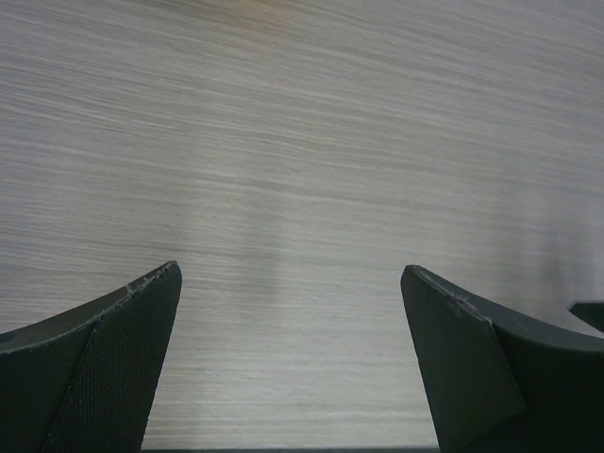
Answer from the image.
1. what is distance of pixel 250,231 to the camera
Pixel 250,231 sits about 13.1 in away.
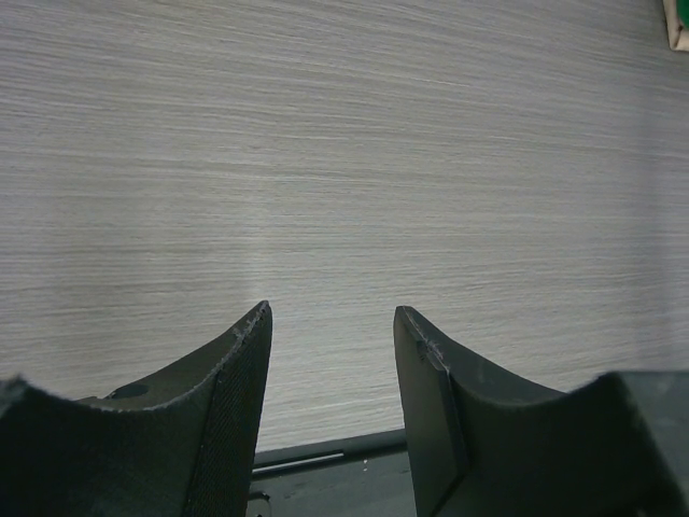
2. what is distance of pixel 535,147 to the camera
Pixel 535,147 sits about 18.0 in away.
